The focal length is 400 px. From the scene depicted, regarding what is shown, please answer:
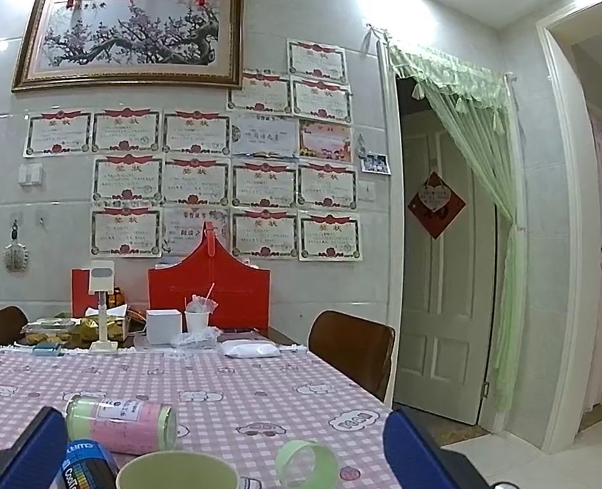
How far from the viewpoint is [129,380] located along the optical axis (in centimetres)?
69.4

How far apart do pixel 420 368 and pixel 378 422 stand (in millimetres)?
2147

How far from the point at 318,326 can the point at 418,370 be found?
1538 millimetres

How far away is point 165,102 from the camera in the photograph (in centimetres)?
148.9

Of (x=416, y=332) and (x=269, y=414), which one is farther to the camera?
(x=416, y=332)

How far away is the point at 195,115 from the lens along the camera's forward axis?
60.07 inches

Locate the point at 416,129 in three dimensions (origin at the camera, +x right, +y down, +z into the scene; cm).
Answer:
(82.4, -80.3, 261.5)

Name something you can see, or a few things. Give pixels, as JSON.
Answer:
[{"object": "green ring", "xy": [307, 470]}]

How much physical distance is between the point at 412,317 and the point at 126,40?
91.69 inches

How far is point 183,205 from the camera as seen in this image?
1.494 metres

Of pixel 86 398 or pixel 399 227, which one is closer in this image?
pixel 86 398

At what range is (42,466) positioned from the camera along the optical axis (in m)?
0.071

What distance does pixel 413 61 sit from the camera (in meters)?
1.859

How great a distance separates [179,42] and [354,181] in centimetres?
97.3

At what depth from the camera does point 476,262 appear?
229.2 centimetres

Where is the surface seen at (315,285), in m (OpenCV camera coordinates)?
(0.061, 0.171, 1.654)

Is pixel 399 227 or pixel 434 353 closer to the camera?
pixel 399 227

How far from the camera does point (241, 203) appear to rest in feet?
5.146
